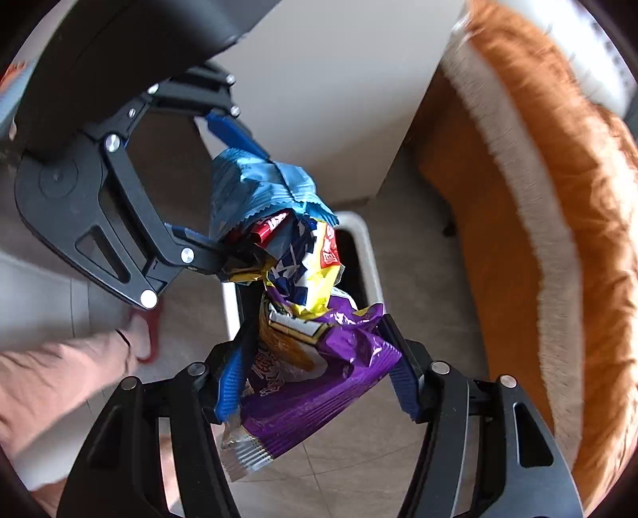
The camera is separated from the purple snack wrapper at pixel column 314, row 379 by 83 millimeters.
The camera is separated from the spot at pixel column 407, row 429 by 518 millimeters.
The camera is separated from the spot at pixel column 297, row 403 by 75 millimeters.
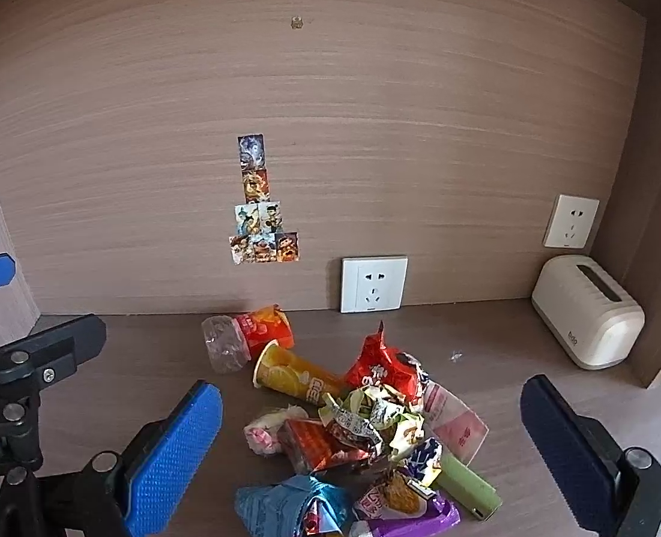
The camera is separated from the trash at pixel column 359, row 440 by 262 millimeters.
The camera is separated from the spot at pixel column 592, row 53 by 326 millimeters.
The camera is separated from the spot at pixel column 577, row 235 by 472 millimeters.
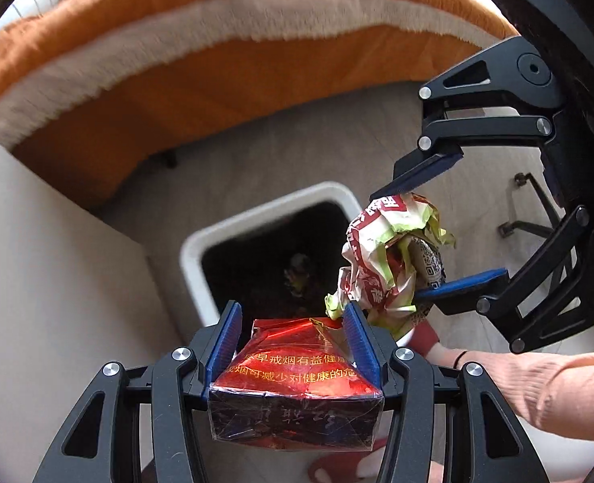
The camera is separated from the white bin at pixel column 208, row 241 by 255 millimeters.
The camera is separated from the red cigarette pack at pixel column 296, row 381 by 66 millimeters.
The camera is separated from the spot at pixel column 247, row 62 by 346 millimeters.
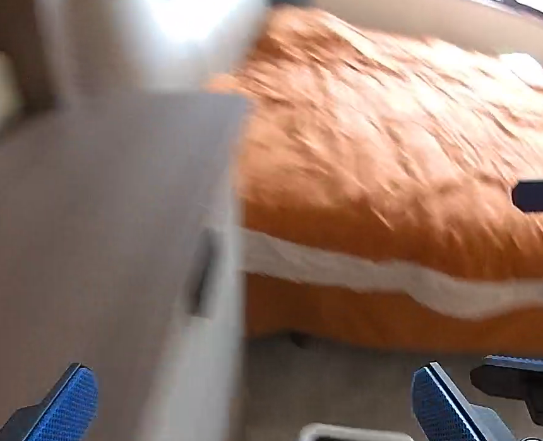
The camera is separated from the orange cover at pixel column 426, row 170 by 801 millimeters.
The camera is separated from the spot at pixel column 184, row 114 by 342 millimeters.
The camera is separated from the spot at pixel column 218, row 207 by 274 millimeters.
